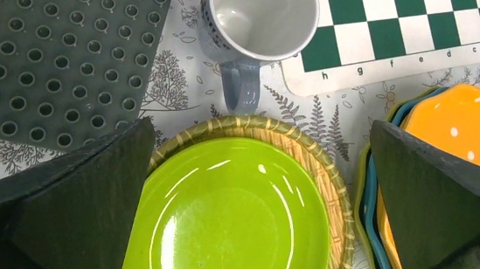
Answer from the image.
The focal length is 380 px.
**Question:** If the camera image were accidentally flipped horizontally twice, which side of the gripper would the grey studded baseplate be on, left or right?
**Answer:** left

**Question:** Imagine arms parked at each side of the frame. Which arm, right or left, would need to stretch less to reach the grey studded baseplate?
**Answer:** left

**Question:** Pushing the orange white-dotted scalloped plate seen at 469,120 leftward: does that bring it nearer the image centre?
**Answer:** yes

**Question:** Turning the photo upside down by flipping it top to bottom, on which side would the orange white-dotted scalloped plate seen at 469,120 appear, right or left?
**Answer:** right

